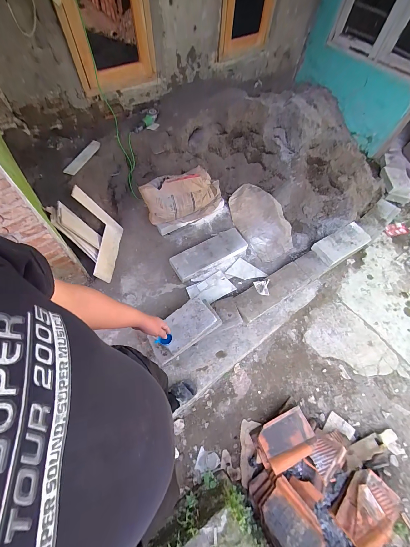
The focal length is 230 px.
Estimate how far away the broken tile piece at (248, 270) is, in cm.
179.5
